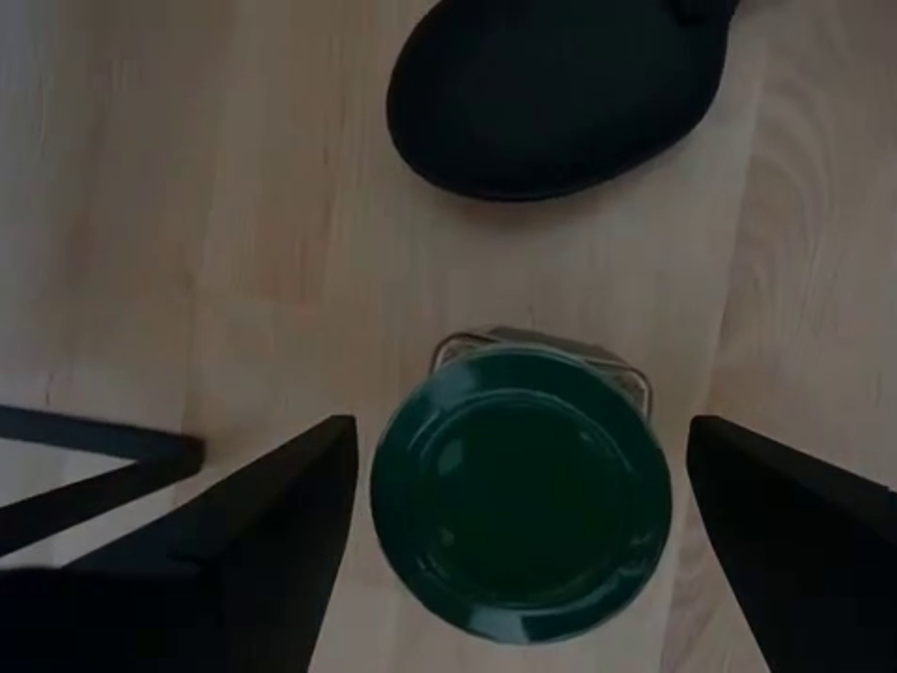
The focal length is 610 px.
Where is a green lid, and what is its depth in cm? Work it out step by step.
Location: (522, 501)
Edges: (415, 391), (627, 603)
Size in pixels = √((627 - 415)² + (603 - 391)²) = 300 px
Real size ≈ 4.3 cm
Distance = focal length × real size / size in pixels = 610 × 4.3 / 300 = 8.7 cm
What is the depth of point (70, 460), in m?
0.21
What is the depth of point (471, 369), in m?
0.09
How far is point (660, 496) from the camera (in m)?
0.09
